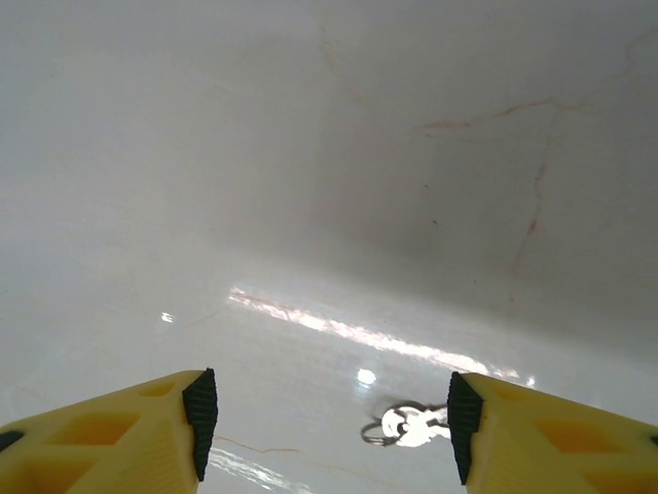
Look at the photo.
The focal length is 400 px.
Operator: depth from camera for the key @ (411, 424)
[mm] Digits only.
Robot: 143
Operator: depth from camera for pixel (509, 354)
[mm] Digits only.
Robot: 128
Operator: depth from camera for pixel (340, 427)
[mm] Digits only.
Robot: 153
